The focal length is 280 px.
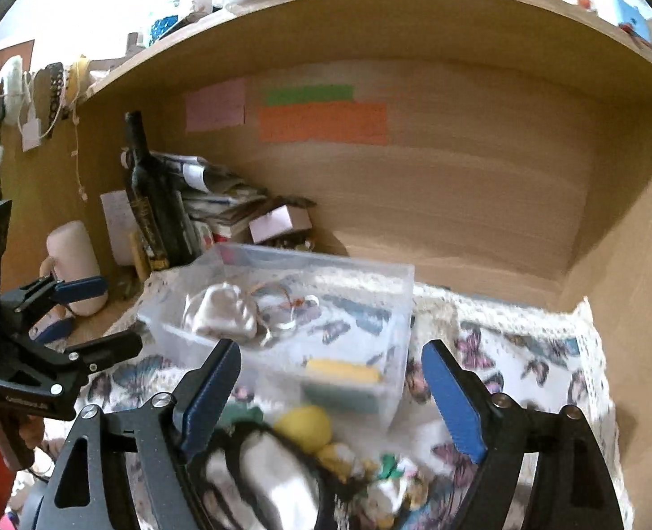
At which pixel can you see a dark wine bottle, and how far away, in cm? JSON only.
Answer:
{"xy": [151, 201], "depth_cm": 32.8}

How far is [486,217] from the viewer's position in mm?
345

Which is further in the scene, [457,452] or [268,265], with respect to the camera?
[268,265]

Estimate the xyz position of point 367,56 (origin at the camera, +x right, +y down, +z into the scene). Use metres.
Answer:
(0.054, -0.283, 0.294)

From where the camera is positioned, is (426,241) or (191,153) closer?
(426,241)

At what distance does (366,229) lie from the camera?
429 mm

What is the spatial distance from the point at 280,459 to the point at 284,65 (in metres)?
0.475

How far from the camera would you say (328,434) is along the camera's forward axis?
18.1 centimetres

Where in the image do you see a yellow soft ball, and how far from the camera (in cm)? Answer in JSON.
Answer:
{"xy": [304, 427], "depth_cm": 17.2}

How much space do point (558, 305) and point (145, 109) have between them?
2.726 ft

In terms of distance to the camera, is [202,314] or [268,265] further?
[268,265]

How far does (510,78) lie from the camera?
0.238 metres

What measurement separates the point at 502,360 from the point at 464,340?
5.3 cm

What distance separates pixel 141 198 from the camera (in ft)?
1.043

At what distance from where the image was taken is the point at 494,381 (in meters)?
0.226

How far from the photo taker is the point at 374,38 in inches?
8.55

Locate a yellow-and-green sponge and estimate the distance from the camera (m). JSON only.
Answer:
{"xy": [342, 380], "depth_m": 0.179}

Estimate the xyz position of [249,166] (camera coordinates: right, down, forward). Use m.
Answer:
(-0.134, -0.173, 0.451)

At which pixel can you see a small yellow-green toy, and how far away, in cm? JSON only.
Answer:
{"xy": [382, 479], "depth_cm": 15.2}

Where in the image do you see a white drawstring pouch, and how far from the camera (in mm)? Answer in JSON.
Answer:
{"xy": [221, 313], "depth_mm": 272}

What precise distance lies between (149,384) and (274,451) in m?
0.185

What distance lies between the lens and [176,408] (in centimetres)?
6.5

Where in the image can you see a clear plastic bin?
(400, 290)
